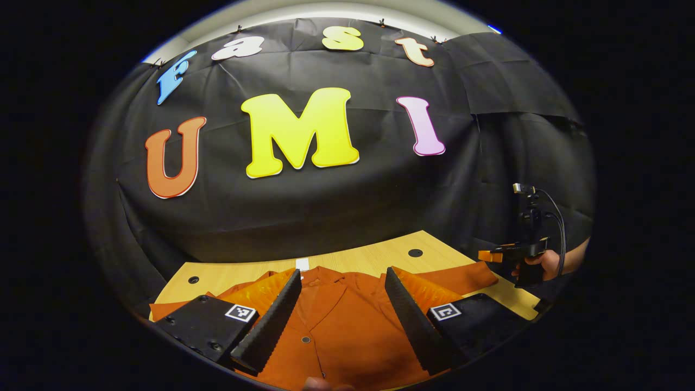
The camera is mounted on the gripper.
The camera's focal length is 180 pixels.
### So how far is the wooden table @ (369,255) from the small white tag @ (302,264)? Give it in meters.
0.235m

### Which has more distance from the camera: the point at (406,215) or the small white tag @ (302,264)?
the point at (406,215)

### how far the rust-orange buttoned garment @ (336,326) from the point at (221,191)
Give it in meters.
0.529m

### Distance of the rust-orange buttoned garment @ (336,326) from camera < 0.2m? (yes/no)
no

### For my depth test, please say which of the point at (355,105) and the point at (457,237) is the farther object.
the point at (457,237)

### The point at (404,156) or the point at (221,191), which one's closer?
the point at (221,191)

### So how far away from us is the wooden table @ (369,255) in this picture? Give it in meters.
0.568m

